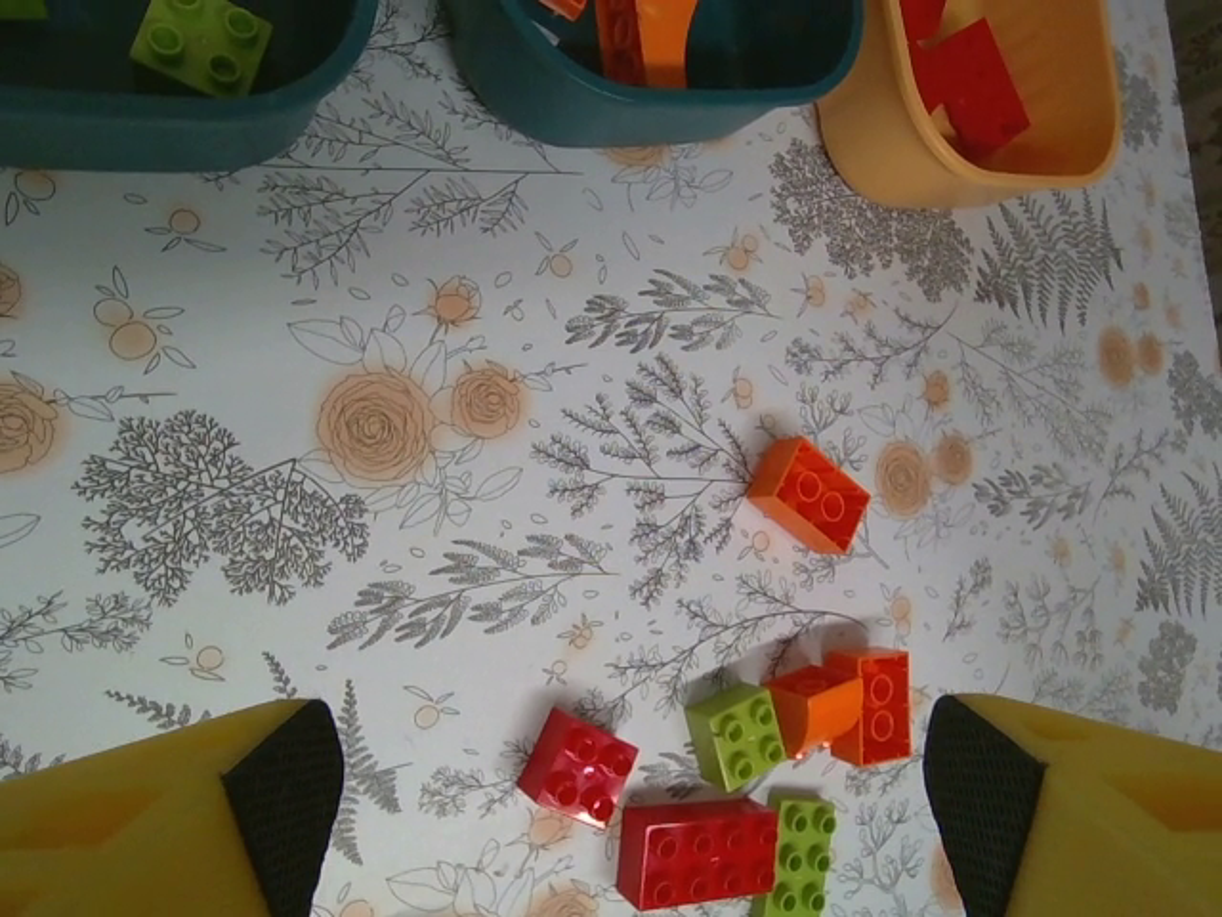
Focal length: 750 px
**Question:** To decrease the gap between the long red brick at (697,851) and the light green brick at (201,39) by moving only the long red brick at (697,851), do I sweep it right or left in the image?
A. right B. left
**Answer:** B

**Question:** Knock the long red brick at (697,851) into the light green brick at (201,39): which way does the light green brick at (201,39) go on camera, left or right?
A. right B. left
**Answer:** B

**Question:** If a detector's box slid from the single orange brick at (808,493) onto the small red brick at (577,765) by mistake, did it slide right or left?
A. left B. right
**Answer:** A

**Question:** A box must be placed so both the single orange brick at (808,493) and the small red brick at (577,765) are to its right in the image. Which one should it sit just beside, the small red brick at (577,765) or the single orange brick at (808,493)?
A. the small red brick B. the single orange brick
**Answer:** A

